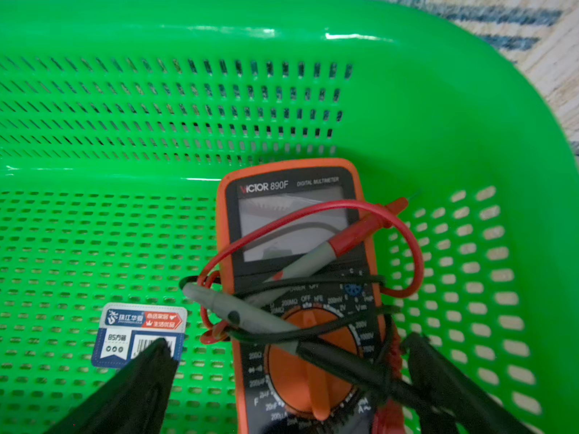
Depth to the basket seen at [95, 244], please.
Maybe 17 centimeters.
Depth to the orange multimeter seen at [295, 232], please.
Maybe 12 centimeters.
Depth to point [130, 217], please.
Maybe 18 centimeters.
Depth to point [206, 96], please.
Maybe 13 centimeters.
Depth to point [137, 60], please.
Maybe 11 centimeters.
